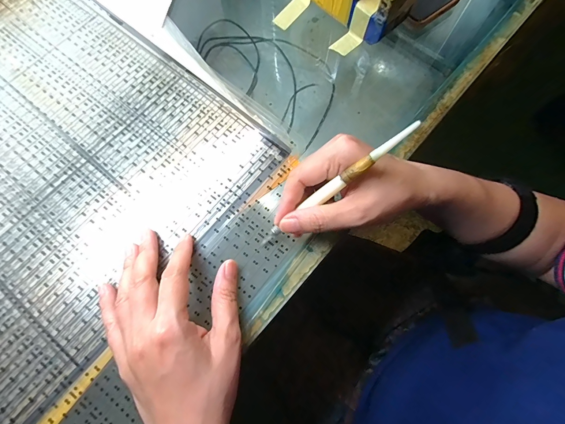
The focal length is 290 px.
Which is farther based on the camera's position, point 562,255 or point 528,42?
point 528,42

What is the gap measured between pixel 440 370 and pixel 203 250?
1.081 feet

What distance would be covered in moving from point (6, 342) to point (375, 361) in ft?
1.302

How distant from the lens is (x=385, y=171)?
214mm

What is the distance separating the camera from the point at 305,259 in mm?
255

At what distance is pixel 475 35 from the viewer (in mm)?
467

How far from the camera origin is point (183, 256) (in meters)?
0.226

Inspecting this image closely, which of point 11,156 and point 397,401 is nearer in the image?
point 11,156

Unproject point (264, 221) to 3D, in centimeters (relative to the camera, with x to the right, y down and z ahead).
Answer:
(-1.6, 0.8, 25.9)

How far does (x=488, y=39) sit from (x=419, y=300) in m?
0.328

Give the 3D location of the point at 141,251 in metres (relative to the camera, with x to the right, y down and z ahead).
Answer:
(-0.115, 0.032, 0.236)

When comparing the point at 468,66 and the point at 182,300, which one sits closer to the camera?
the point at 182,300

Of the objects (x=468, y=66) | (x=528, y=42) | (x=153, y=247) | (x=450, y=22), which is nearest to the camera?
(x=153, y=247)

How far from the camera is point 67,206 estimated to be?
262 millimetres

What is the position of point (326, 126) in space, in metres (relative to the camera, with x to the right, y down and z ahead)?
(0.074, -0.143, 0.486)

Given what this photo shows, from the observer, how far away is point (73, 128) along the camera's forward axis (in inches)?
11.33

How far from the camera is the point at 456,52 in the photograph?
515 mm

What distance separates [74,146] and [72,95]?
0.201ft

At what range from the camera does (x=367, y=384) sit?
381 millimetres

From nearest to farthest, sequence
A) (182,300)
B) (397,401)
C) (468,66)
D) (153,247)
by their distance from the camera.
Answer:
(182,300) < (153,247) < (468,66) < (397,401)

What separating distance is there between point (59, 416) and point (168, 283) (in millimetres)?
133

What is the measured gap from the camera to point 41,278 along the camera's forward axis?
24.4 cm

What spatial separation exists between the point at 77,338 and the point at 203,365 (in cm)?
11.9
